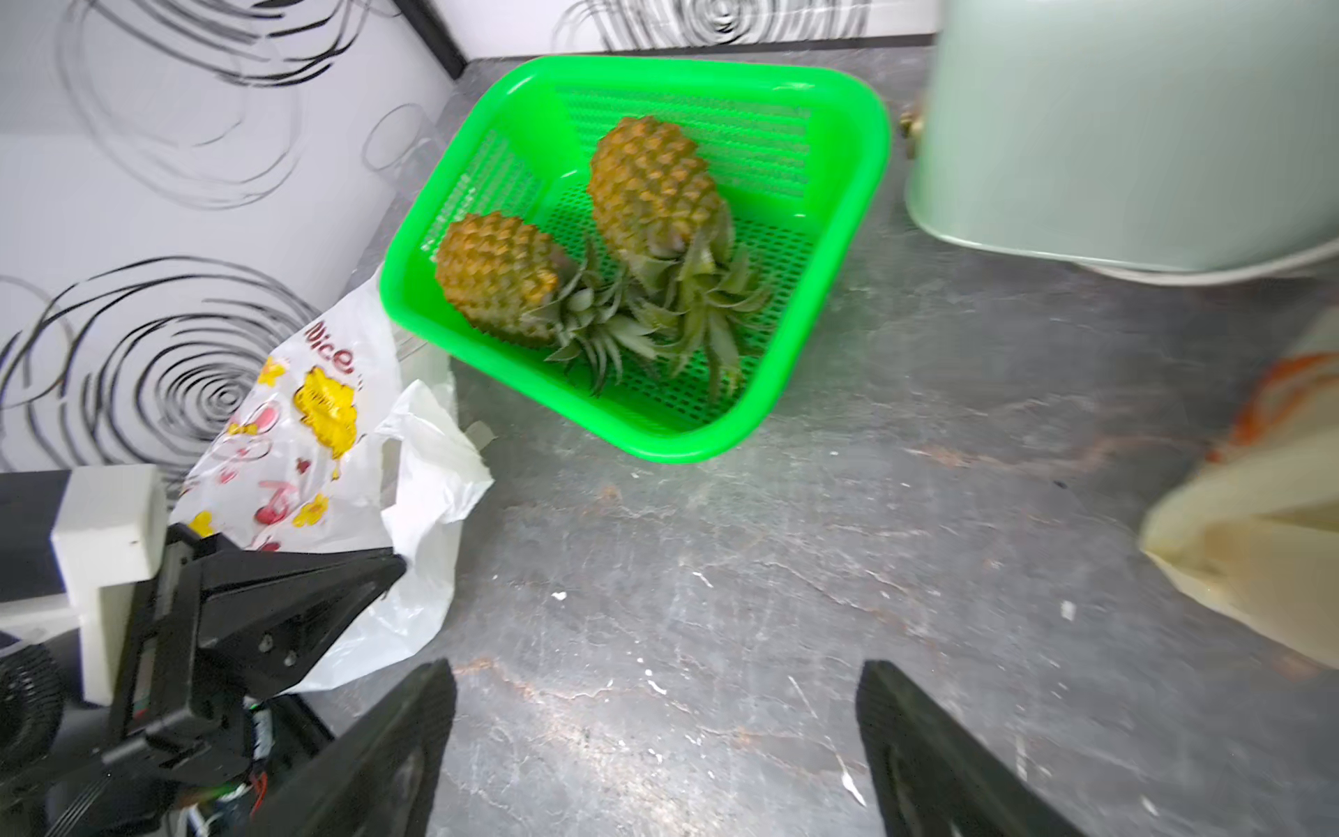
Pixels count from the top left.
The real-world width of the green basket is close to 26.6 centimetres.
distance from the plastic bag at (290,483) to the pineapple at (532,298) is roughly 32.4 centimetres
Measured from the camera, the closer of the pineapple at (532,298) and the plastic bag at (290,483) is the pineapple.
